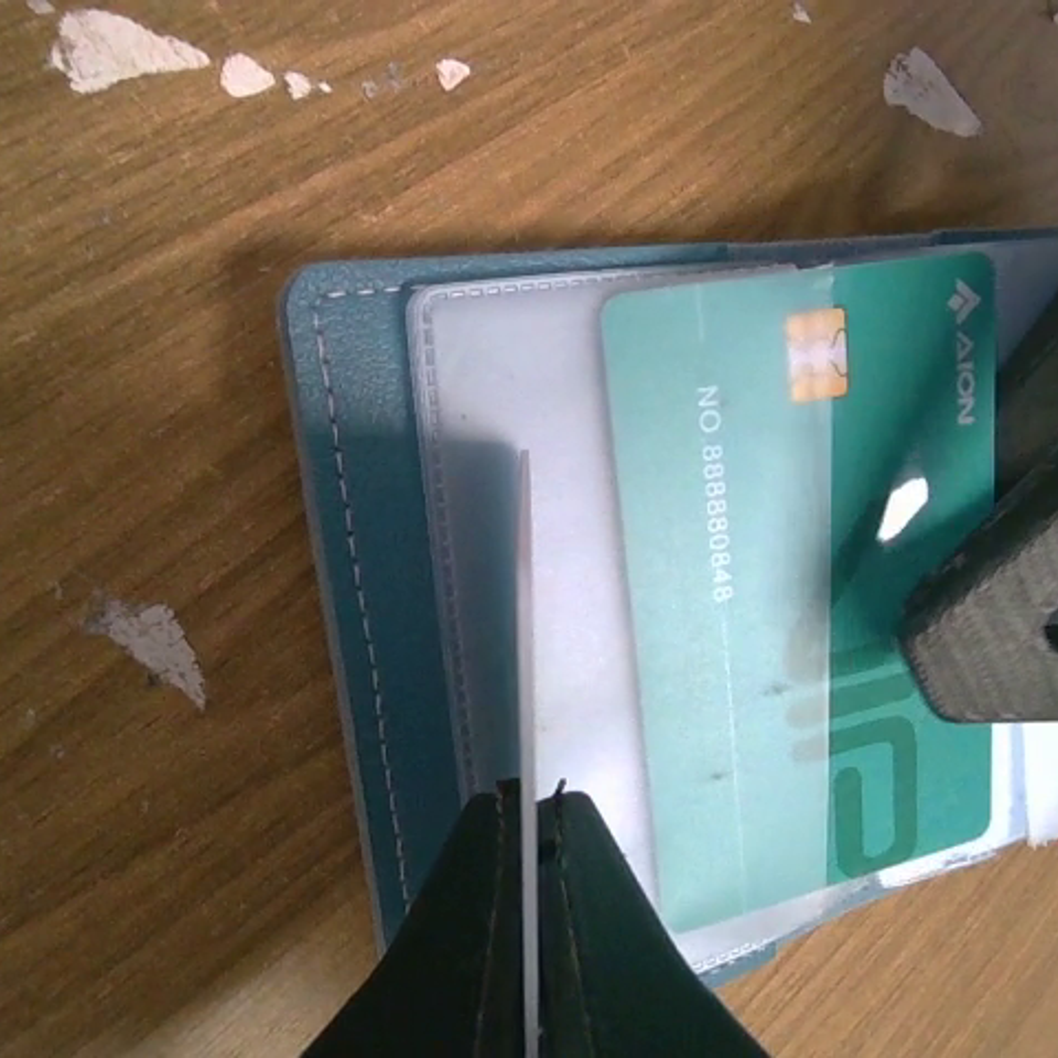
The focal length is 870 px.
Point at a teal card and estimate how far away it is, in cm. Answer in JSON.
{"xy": [803, 413], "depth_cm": 10.8}
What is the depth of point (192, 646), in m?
0.092
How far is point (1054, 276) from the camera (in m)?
0.131
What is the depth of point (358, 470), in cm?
9.6
